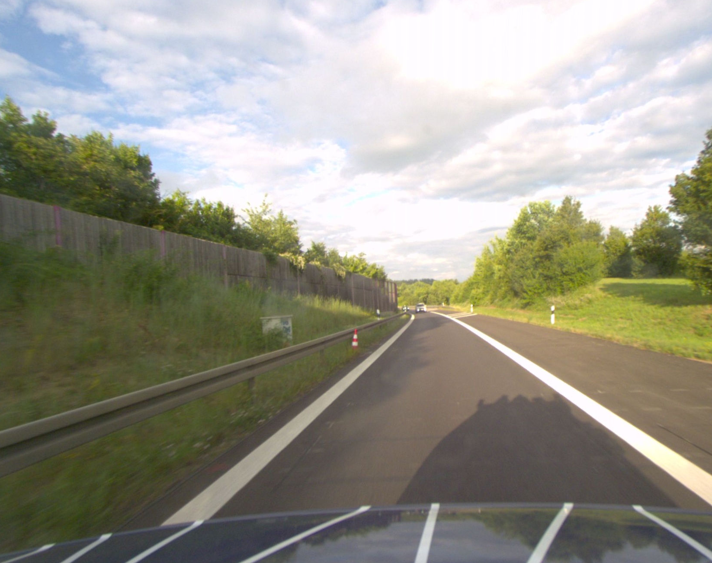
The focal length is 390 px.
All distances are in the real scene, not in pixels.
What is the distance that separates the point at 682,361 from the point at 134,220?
20.0m

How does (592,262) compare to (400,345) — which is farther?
(592,262)

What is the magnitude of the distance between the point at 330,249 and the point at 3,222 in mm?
35418

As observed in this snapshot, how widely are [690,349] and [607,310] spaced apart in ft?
41.4

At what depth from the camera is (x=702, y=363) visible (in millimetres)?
7161

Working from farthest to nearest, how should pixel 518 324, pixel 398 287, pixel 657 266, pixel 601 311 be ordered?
1. pixel 398 287
2. pixel 657 266
3. pixel 518 324
4. pixel 601 311

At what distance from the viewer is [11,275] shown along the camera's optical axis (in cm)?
940

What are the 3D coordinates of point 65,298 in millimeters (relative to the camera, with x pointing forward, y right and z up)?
(9823, -5900, -418)

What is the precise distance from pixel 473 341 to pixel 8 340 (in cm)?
1289

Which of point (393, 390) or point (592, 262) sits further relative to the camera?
point (592, 262)

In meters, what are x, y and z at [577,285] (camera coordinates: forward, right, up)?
(28.59, 17.92, -0.24)

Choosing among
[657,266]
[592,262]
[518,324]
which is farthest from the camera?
[657,266]

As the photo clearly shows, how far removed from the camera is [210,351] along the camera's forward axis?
11.8 m

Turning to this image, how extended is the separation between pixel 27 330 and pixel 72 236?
7.34 meters

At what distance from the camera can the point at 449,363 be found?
9976mm

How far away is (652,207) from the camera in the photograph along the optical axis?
37.5 meters

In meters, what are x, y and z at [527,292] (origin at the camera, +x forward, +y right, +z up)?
(36.26, 17.22, -1.05)

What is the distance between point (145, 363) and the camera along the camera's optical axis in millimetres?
9509

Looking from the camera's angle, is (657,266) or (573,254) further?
(657,266)

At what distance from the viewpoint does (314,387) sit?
8.44m

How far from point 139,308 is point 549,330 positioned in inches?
633

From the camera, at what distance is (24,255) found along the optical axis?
11.5 metres

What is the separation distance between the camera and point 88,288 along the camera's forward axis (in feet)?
38.3
